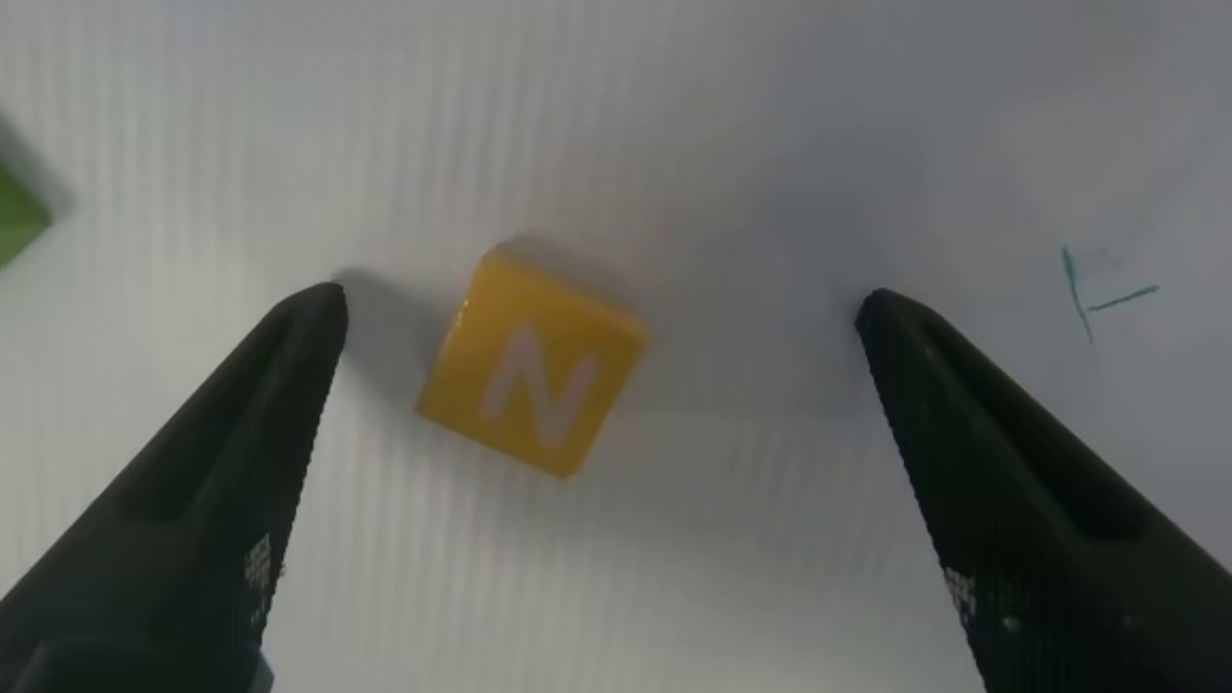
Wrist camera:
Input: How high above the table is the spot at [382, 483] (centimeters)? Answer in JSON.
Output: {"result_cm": 0.0}
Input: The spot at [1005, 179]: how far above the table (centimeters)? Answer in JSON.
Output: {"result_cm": 0.0}
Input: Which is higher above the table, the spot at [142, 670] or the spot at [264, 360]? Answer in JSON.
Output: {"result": "spot at [142, 670]"}
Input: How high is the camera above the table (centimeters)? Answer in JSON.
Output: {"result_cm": 12.3}
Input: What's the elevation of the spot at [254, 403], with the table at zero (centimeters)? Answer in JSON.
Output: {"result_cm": 3.6}
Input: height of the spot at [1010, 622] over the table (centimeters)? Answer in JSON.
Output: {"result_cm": 4.8}
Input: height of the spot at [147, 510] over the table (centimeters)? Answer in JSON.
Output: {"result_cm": 5.5}
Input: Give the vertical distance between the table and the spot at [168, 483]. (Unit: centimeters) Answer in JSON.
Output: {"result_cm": 5.1}
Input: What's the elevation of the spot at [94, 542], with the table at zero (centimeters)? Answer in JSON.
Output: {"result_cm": 6.1}
